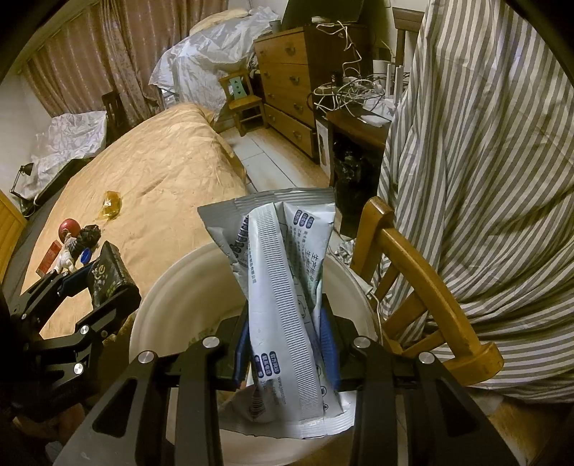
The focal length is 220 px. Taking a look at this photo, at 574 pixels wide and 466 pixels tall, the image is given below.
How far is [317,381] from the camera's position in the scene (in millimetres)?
78

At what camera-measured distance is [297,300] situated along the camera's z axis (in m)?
0.096

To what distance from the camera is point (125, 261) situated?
0.305 m

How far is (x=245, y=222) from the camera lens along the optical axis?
0.115 meters

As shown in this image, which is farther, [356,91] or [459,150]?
[356,91]

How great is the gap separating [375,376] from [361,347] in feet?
0.059

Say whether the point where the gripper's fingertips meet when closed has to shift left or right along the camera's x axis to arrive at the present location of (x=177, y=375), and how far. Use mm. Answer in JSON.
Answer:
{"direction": "left", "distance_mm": 42}

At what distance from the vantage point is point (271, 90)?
1.341 m

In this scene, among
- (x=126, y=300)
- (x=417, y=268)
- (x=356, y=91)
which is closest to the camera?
(x=126, y=300)

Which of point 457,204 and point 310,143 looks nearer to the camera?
point 457,204

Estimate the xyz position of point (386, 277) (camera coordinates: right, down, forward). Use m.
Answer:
(0.146, 0.051, 0.299)

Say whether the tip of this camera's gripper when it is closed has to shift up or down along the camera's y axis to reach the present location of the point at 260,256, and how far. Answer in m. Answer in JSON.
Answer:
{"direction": "up", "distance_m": 0.030}

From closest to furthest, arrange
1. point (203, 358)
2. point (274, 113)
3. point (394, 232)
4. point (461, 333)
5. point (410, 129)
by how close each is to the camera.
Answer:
point (203, 358)
point (461, 333)
point (394, 232)
point (410, 129)
point (274, 113)

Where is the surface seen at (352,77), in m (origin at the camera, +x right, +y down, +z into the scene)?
(0.305, -0.769, 0.774)

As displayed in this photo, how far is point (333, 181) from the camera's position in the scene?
1.045 meters

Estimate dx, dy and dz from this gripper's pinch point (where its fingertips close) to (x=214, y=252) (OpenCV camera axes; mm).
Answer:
(-86, -25, 121)

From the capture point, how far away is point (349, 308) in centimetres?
20.9

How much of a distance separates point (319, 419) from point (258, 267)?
0.250 ft

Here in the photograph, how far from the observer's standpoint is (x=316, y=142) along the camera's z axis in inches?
46.15

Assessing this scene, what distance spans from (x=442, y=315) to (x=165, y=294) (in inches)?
12.48

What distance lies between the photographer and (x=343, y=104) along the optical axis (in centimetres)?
75.1

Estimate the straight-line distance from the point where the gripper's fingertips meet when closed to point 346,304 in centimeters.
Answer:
10.7

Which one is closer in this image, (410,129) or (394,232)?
(394,232)

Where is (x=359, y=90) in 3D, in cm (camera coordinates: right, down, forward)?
(31.5, -66.5, 75.1)

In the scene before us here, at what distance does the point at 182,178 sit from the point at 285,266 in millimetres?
411

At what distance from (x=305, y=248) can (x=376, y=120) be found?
771mm

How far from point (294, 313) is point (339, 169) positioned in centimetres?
89.9
